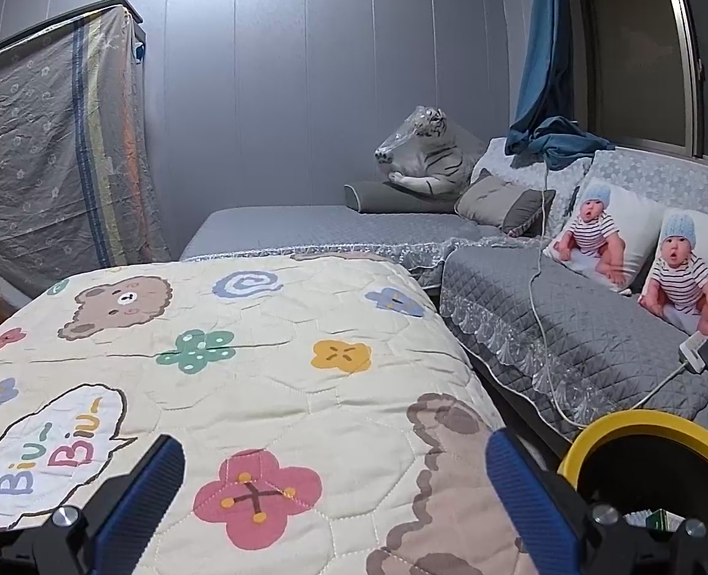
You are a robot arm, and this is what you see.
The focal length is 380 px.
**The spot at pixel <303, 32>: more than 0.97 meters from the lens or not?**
Yes

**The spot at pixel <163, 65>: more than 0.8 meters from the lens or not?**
Yes

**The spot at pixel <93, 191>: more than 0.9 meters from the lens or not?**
Yes

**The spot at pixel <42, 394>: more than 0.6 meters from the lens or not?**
No

